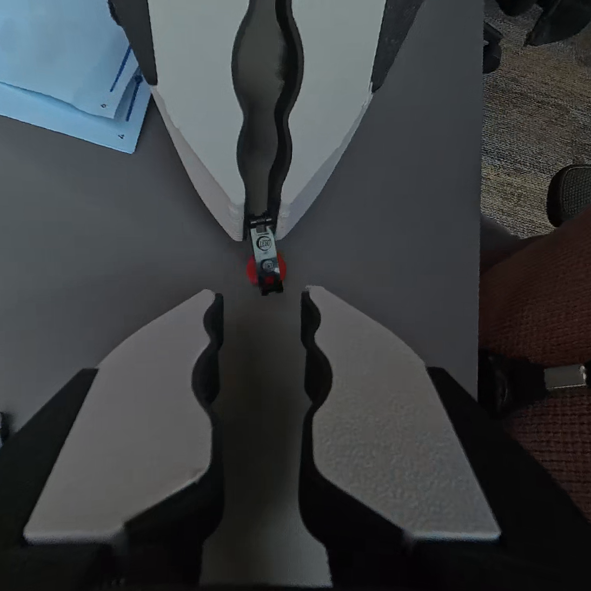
1. The surface at x=38, y=231 is how far from the surface at x=443, y=30? Give it in centimetres. Digits only.
23.2
2. I'm checking: the surface at x=152, y=61 further than 20 centimetres from the camera?
No.
3. Identify the one closer to the camera: the surface at x=306, y=536 or the surface at x=443, y=30.
surface at x=306, y=536
4. camera to the surface at x=310, y=22 distance pls
Give it in centimetres. Digits only.
12.3
5. Estimate the distance between the camera and the surface at x=511, y=197. Give it in centimetres. Digits only.
123.3
